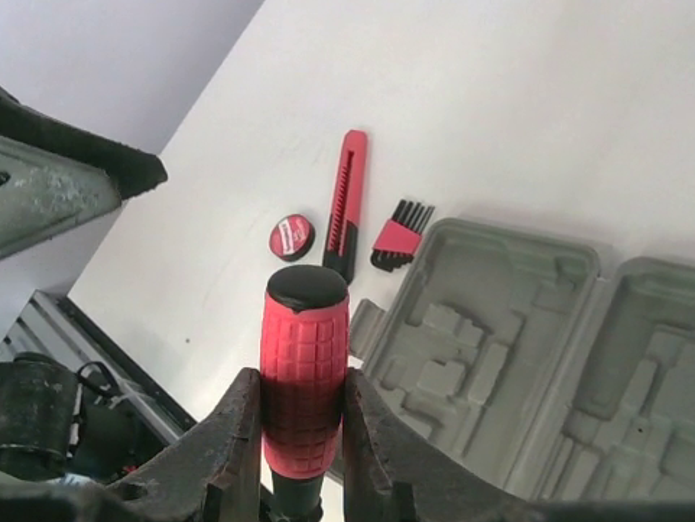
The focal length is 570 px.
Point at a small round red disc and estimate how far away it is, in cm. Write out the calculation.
Location: (292, 239)
Edge pixels: (276, 254), (308, 221)
Span in pixels = √((308 − 276)² + (254 − 221)²) = 46 px
True span ≈ 4.1 cm
Distance from the camera = focal length × true span ÷ span in pixels = 570 × 4.1 ÷ 46 = 50.8 cm
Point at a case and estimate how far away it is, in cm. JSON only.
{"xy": [568, 383], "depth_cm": 32.3}
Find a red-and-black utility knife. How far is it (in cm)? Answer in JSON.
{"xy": [340, 253], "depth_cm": 46.0}
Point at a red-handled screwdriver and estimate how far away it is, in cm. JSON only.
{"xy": [304, 326], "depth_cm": 12.5}
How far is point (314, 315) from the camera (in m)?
0.124
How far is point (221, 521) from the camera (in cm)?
7.0
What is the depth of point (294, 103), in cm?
59.6
